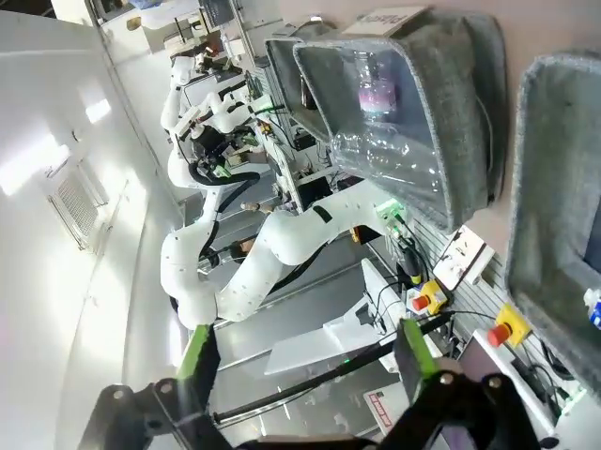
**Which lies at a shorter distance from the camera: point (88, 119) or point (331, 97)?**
The closer one is point (331, 97).

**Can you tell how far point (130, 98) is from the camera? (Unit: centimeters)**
That's 507.1 cm.

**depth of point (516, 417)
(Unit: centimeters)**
Close to 7.2 cm.

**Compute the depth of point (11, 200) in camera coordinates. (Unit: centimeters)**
Maybe 177.1 cm.

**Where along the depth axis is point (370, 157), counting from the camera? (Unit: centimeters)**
About 53.4 cm.

